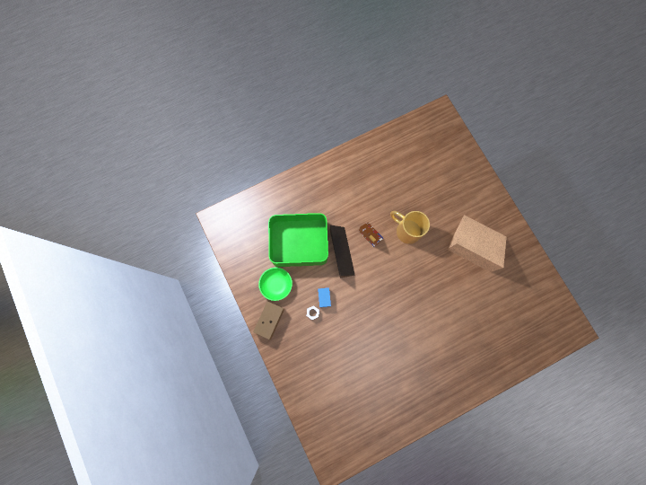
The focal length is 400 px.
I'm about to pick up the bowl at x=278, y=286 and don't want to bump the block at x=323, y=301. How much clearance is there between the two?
7.0 cm

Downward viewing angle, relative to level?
79 deg

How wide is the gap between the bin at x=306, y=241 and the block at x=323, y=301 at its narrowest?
6.6 cm

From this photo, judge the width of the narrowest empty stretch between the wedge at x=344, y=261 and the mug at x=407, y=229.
13.2 cm

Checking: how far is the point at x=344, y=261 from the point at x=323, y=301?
11.9 cm

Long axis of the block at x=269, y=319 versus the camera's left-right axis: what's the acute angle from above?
66 deg

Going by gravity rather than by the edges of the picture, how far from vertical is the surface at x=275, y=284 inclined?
90 deg

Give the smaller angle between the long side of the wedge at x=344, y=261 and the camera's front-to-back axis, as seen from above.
12 deg

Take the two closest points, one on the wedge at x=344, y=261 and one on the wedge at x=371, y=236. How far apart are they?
3.6 cm

